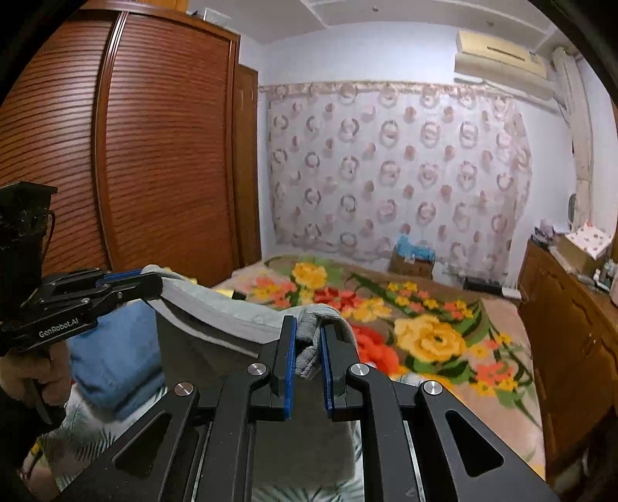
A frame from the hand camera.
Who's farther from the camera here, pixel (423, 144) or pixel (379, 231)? pixel (379, 231)
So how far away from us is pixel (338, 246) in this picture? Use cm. 213 centimeters
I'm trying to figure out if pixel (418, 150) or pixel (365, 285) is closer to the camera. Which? pixel (365, 285)
